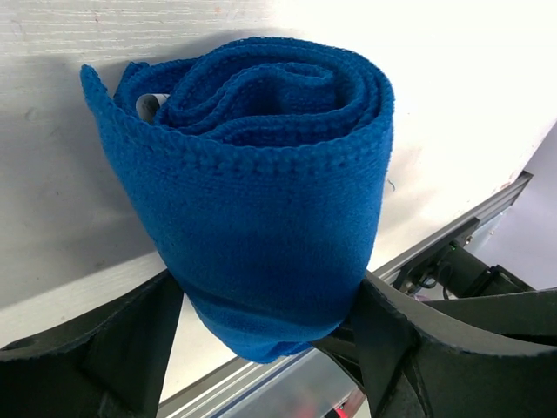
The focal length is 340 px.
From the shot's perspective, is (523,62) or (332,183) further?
(523,62)

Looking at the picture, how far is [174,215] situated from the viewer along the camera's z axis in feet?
0.289

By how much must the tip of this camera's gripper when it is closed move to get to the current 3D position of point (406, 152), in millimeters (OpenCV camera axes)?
(102, -69, 109)

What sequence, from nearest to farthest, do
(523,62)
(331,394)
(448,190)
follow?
1. (523,62)
2. (448,190)
3. (331,394)

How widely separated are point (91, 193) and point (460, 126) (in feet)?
0.954

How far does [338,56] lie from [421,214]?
0.999 feet

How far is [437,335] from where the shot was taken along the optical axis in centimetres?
7.4

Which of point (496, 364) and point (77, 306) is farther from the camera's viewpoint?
point (77, 306)

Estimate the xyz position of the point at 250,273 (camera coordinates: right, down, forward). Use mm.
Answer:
(-10, 18, 100)

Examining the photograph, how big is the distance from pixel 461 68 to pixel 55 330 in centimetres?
26.7

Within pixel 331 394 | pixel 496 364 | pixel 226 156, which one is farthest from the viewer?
pixel 331 394

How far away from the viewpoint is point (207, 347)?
0.802ft

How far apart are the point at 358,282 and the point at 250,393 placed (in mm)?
288

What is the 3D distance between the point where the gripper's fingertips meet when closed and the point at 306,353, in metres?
0.283

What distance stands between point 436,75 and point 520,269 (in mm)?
676

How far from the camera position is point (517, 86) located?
32.3cm

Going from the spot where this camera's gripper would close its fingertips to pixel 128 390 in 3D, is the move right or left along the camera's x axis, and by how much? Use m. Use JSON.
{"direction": "left", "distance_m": 0.035}

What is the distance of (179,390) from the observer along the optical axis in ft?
0.847

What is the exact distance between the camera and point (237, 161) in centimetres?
7.2

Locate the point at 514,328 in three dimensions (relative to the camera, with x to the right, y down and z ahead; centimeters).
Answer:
(9.7, 4.9, 14.1)

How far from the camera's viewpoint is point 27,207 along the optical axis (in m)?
0.109

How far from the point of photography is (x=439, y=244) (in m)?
0.468

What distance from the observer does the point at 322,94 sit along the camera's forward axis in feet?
0.328

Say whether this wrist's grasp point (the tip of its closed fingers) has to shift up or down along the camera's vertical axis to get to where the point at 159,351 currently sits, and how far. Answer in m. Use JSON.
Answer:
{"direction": "down", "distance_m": 0.024}

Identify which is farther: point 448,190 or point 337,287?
point 448,190

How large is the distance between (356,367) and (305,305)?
92mm

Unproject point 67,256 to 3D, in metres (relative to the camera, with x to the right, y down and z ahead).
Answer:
(-0.083, 0.017, 0.129)
